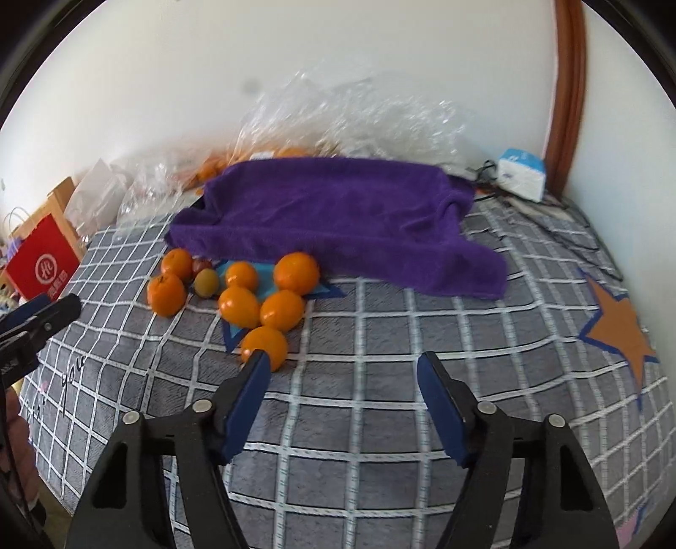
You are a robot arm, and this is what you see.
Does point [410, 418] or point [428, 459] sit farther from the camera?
point [410, 418]
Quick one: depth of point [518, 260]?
227 mm
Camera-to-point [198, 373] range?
172 mm
